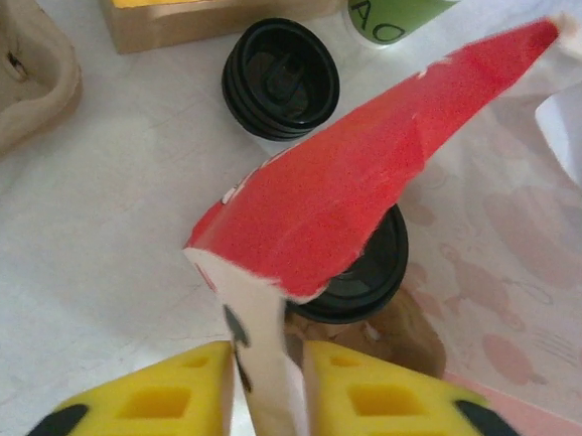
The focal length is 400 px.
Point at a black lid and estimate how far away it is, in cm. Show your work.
Location: (281, 83)
Edge pixels: (246, 31), (311, 129)
Size in the image = √((311 − 246)² + (129 − 31)²) = 118 px
Physical size ≈ 8.6 cm
Depth = focal length × physical size / size in the image = 400 × 8.6 / 118 = 29.2 cm
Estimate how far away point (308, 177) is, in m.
0.079
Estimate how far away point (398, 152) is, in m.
0.083
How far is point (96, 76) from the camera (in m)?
0.300
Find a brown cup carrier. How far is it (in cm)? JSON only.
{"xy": [14, 73], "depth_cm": 26.3}
